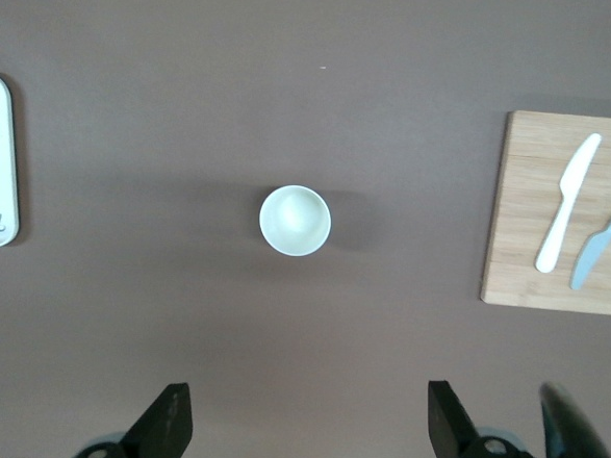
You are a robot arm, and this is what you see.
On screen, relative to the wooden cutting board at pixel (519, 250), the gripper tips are lower.
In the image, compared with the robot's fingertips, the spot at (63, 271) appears higher.
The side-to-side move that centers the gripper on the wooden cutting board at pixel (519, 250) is 24.0 cm to the right.
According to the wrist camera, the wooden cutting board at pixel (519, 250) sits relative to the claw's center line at 1.0 cm up.
